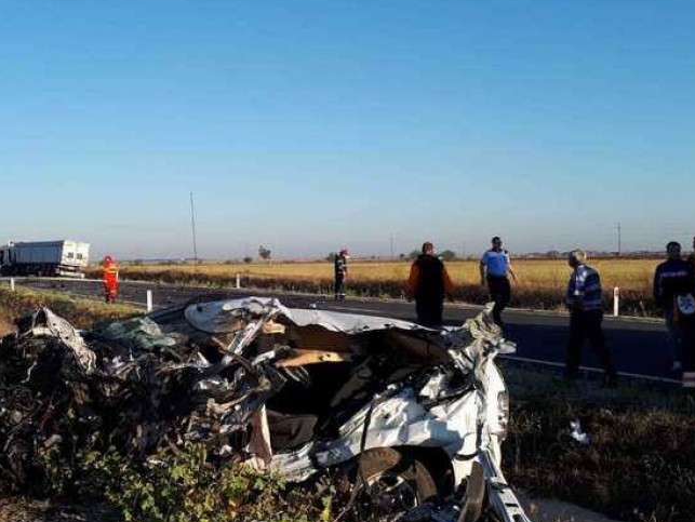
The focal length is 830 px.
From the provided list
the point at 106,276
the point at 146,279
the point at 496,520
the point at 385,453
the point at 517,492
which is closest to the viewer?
the point at 496,520

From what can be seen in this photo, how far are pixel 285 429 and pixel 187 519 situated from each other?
1140 millimetres

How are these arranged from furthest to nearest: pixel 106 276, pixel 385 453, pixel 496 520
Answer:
pixel 106 276 → pixel 385 453 → pixel 496 520

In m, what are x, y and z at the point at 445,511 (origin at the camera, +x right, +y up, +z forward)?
(0.60, -1.54, 5.16)

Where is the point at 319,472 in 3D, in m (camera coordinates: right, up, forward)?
(-0.19, -1.43, 5.59)

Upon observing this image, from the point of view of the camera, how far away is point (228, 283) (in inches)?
1998

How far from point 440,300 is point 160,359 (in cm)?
901

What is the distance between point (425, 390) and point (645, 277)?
125 feet

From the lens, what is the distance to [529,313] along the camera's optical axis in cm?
2325

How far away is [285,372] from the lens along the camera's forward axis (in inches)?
238

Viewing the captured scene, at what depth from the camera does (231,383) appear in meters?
5.50

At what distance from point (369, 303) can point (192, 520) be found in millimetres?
23643

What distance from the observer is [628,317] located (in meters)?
21.8

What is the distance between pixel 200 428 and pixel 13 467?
5.44 ft

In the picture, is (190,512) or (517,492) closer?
(190,512)

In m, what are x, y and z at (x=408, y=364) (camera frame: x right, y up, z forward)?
(0.42, -0.73, 5.88)

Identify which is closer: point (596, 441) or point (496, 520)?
point (496, 520)

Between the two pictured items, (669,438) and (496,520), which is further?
(669,438)

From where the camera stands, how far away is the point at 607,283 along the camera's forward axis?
34.2 m

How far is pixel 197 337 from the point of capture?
235 inches

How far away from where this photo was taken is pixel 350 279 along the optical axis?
43.6m

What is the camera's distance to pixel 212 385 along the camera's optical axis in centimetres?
542

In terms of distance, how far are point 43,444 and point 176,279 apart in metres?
53.6
